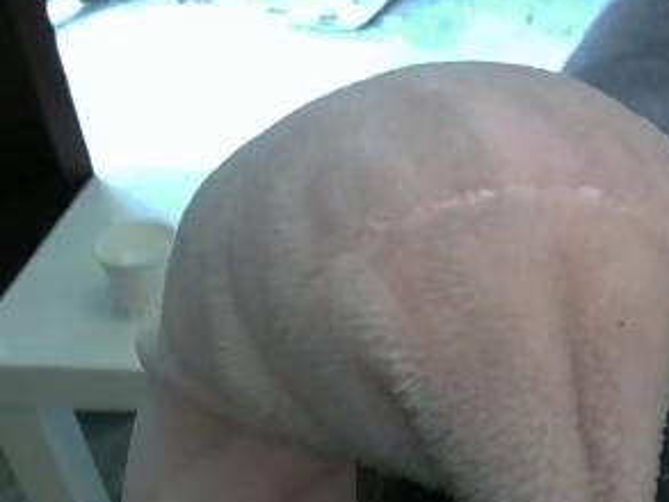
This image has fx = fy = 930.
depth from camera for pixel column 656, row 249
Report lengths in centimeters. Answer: Around 6.5cm
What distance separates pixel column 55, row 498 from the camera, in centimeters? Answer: Around 89.9cm
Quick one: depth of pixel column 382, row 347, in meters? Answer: Around 0.063m
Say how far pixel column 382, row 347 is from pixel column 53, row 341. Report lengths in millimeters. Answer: Around 802mm
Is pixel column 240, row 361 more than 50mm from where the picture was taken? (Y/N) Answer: Y
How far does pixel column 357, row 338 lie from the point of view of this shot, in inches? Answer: Around 2.5in
